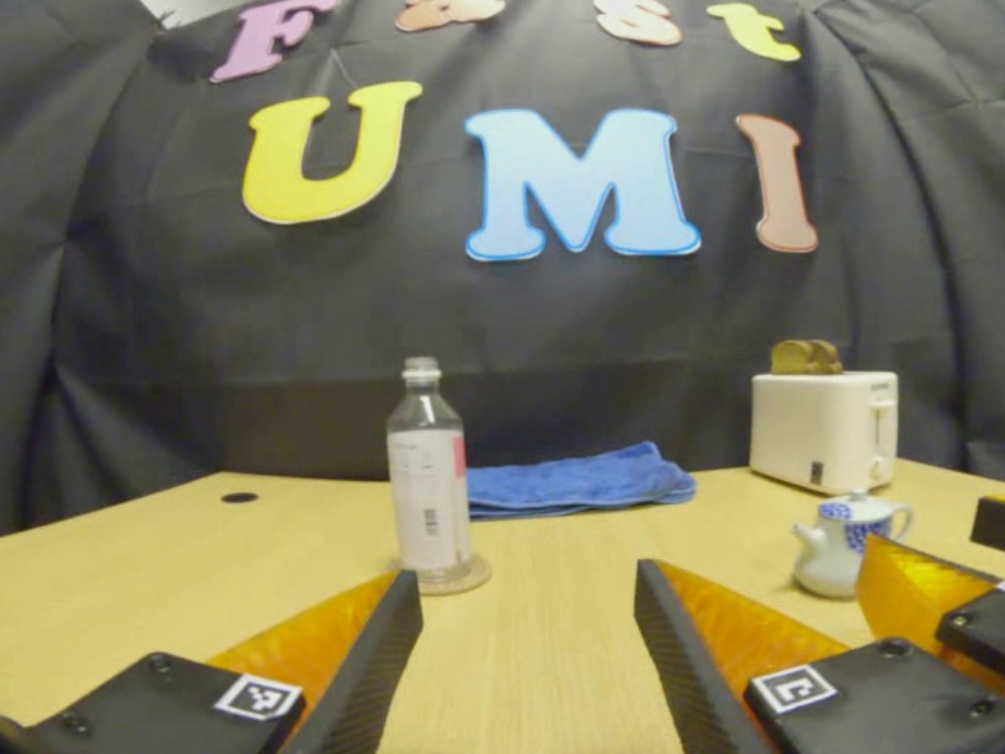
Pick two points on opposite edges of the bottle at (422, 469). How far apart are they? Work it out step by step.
Real size ≈ 6.0 cm
Opposite edges: (390, 472), (464, 467)
Size in the image = √((464 − 390)² + (472 − 467)²) = 74 px
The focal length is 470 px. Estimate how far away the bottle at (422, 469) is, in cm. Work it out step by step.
Distance from the camera = focal length × real size / size in the image = 470 × 6.0 / 74 = 38.1 cm
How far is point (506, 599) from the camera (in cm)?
32.9
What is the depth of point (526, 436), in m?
0.717
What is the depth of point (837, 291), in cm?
71.1
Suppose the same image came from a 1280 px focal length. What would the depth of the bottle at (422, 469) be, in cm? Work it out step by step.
Distance from the camera = focal length × real size / size in the image = 1280 × 6.0 / 74 = 103.8 cm
